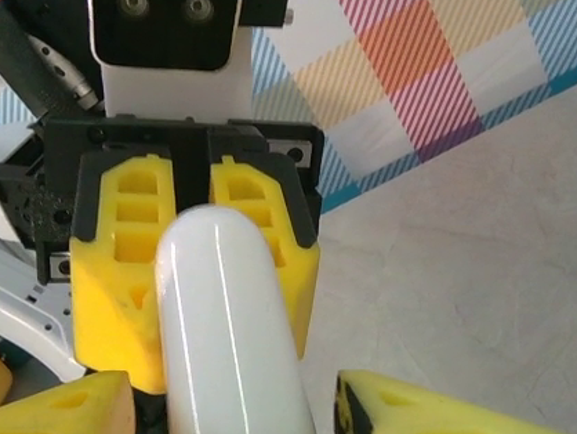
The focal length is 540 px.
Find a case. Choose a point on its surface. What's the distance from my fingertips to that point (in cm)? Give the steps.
Where the fingertips would meet: at (232, 398), depth ~ 9.3 cm
Case: at (231, 373), depth ~ 8.4 cm
Ahead = object depth - fingertip depth = 8.4 - 9.3 = -0.9 cm
Right of the fingertips ~ 0.0 cm
Down from the fingertips ~ -0.7 cm
Total distance = sqrt(ahead**2 + right**2 + down**2) = sqrt((-0.9)**2 + 0.0**2 + (-0.7)**2) = 1.1 cm
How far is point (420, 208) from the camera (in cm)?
58.8
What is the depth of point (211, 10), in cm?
15.1
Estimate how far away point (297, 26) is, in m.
0.631
